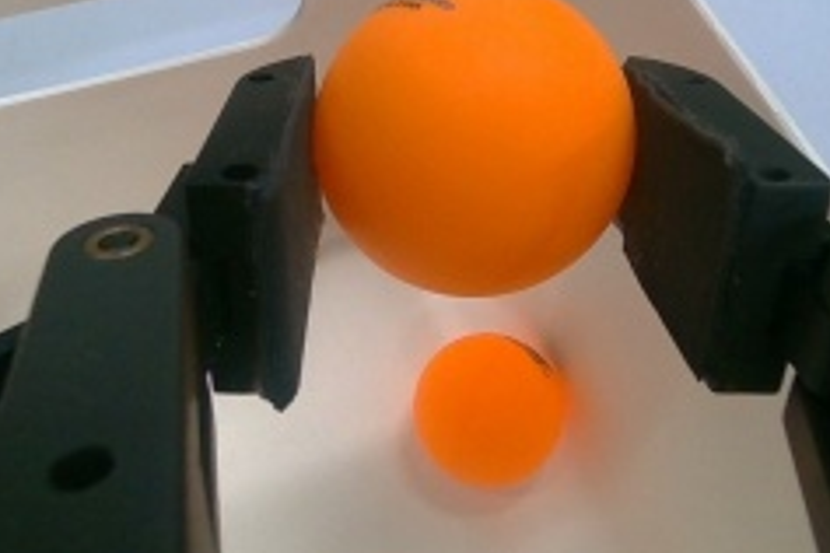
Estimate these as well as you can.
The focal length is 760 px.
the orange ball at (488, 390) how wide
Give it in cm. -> Looks like 3.9 cm.
